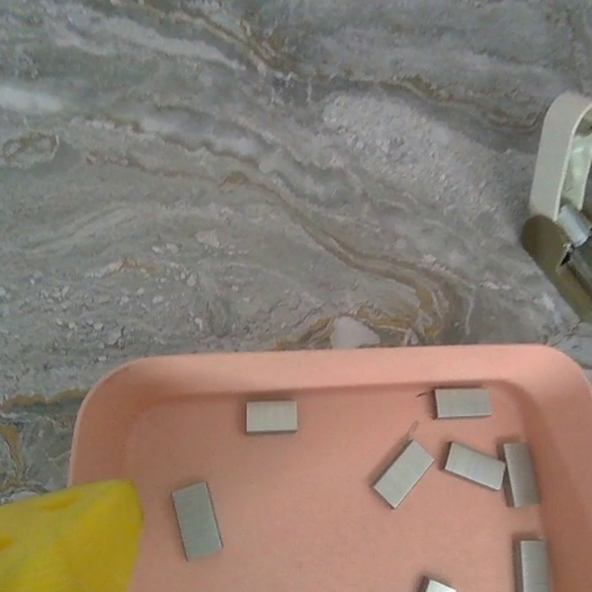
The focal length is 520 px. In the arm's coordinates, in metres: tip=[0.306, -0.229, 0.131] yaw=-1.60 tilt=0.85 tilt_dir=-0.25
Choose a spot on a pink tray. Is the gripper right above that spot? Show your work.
Pink tray: at (319, 551)
Spot straight below the gripper: (295, 514)
Offset right in the image ≈ 0.009 m
Offset up in the image ≈ -0.013 m
Image right, in the arm's axes = (cos(yaw), sin(yaw)) = (cos(-1.60), sin(-1.60)) = (-0.029, -1.000)
Image up, in the arm's axes = (-sin(yaw), cos(yaw)) = (1.000, -0.029)
Move = offset right · image right + offset up · image up = 0.009 · (-0.029, -1.000) + (-0.013) · (1.000, -0.029) = (-0.013, -0.009) m
Goal = tip + move = (0.306, -0.229) + (-0.013, -0.009) = (0.293, -0.238) m
Length of the move = √((-0.013)² + (-0.009)²) = 0.016 m
Lined up (within 0.02 m)? 0.016 < 0.02, so yes
